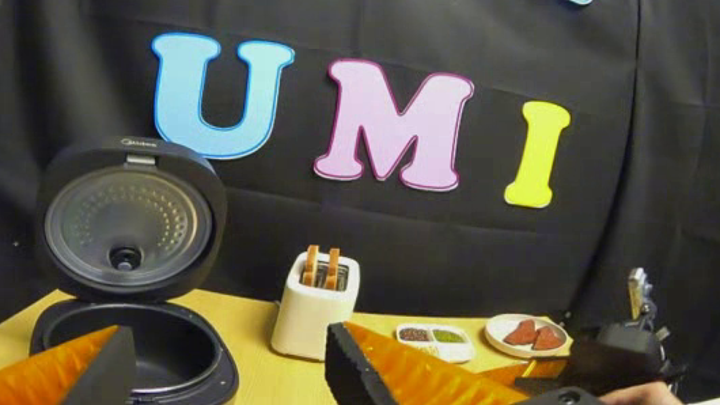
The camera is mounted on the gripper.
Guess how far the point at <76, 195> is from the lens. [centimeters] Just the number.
41.7
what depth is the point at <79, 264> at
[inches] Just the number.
18.3
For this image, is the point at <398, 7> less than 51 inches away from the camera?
yep
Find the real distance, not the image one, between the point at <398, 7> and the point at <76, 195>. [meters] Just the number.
0.865
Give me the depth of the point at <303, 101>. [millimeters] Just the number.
981
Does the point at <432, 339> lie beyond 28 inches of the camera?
yep
